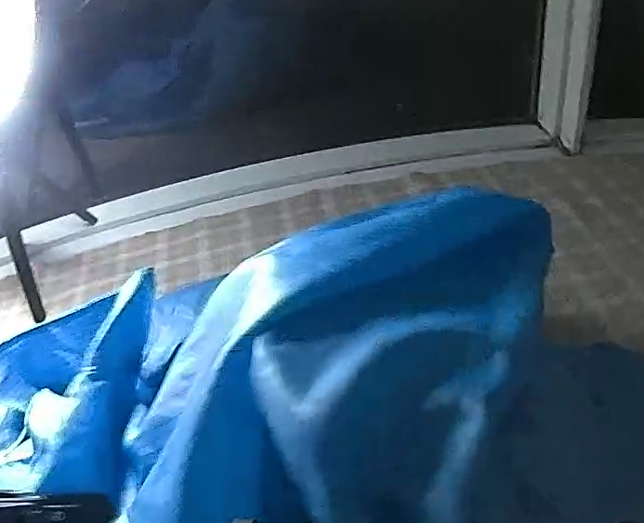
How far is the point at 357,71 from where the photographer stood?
65.2 cm

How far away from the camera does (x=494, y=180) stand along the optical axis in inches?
24.82

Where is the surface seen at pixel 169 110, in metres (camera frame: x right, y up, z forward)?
(-0.181, 0.181, 0.641)

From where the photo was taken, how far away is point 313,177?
26.60 inches

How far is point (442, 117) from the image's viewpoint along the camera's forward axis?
0.700 metres

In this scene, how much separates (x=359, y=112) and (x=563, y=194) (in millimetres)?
259

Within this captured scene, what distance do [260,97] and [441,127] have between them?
0.230 metres

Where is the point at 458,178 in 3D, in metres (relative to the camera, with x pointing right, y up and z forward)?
(0.153, 0.098, 0.642)

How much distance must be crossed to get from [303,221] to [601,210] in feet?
1.047

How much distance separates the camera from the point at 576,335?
0.419 m

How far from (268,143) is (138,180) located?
16.4cm

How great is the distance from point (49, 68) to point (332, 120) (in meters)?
0.345

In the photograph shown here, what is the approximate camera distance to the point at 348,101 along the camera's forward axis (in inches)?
26.45

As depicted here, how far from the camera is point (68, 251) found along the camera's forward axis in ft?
2.112

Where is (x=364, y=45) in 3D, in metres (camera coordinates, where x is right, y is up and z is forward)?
(0.040, 0.253, 0.635)

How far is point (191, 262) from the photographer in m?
0.576

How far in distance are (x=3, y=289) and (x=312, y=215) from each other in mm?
380

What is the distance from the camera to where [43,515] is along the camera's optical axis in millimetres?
215
